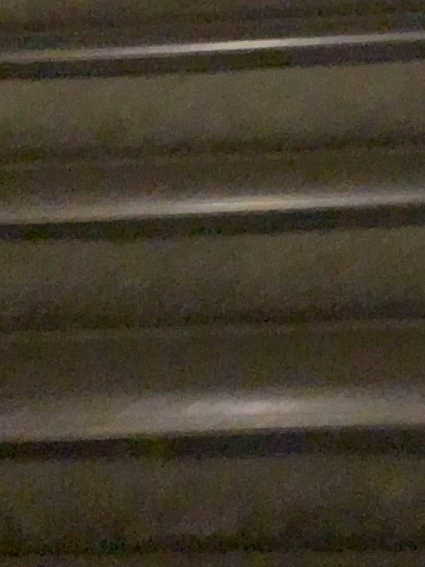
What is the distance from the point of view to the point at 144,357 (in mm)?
1368

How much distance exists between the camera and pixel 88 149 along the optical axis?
1.67m

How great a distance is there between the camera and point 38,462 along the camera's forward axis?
1.25 m

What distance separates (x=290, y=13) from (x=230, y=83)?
0.28 m

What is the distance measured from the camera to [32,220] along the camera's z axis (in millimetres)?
1431

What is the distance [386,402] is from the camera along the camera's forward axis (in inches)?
47.0

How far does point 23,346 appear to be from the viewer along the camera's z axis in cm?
144

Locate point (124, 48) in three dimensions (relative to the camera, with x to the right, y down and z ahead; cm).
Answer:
(-14, -36, 164)

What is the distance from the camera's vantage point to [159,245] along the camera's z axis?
1420 mm

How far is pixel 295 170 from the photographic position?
4.96 feet

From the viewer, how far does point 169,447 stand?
4.02ft

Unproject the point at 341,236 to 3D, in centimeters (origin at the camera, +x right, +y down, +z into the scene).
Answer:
(17, -6, 138)

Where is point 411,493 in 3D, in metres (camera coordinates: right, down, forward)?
(0.22, 0.23, 1.19)
